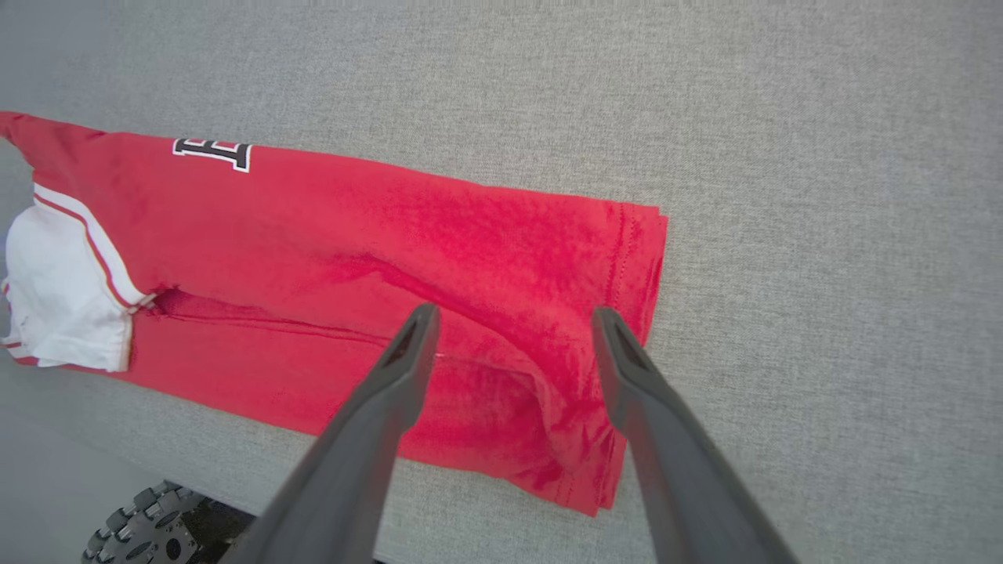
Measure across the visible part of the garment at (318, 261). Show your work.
Physical span ≈ 15.4 cm
Edge pixels: (291, 428), (336, 156)
Span in pixels = √((336 − 291)² + (428 − 156)²) = 276 px
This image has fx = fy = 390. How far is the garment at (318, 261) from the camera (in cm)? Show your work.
Distance = focal length × physical span / span in pixels = 390 × 15.4 / 276 = 21.8 cm
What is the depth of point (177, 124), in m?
0.26
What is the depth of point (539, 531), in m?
0.18
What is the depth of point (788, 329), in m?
0.17
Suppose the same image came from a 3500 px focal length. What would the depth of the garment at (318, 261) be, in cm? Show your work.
Distance = focal length × physical span / span in pixels = 3500 × 15.4 / 276 = 195.3 cm
